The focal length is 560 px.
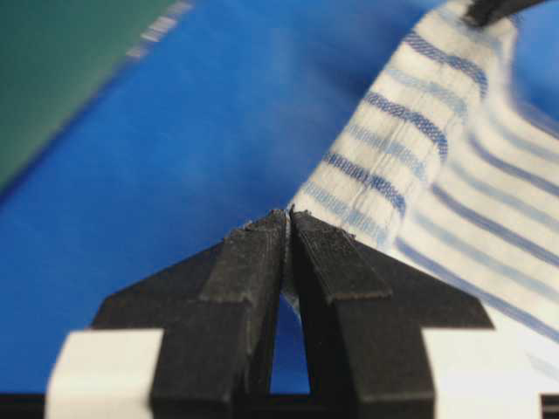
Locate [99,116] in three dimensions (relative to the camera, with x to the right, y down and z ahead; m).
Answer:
(-0.072, -0.038, 0.234)

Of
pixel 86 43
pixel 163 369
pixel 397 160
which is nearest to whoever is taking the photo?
pixel 163 369

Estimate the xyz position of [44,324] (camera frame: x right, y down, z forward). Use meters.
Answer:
(-0.082, 0.043, 0.201)

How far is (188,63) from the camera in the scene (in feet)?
0.80

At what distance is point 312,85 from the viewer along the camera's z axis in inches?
9.55

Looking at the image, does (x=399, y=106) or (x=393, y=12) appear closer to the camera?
(x=399, y=106)

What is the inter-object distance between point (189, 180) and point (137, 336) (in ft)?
0.50

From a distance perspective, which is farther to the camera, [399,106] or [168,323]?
[399,106]

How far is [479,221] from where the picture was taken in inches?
8.45

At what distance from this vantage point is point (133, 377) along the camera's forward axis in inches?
2.64

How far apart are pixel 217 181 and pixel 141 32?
82 mm

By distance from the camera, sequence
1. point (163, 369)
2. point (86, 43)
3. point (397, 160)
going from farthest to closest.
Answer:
point (86, 43), point (397, 160), point (163, 369)

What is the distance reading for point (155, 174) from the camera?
22.5 cm

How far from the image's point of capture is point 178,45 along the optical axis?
248 mm

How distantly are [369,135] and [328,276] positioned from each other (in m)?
0.12

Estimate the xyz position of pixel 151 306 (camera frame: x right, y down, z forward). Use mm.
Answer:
(-17, 15, 82)

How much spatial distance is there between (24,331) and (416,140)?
16.0cm

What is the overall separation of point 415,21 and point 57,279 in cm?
19.2

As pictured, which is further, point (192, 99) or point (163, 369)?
point (192, 99)

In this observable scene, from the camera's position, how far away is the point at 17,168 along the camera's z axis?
0.22m

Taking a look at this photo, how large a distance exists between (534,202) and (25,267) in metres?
0.20

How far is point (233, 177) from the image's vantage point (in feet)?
0.74

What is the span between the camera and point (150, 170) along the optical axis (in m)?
0.23
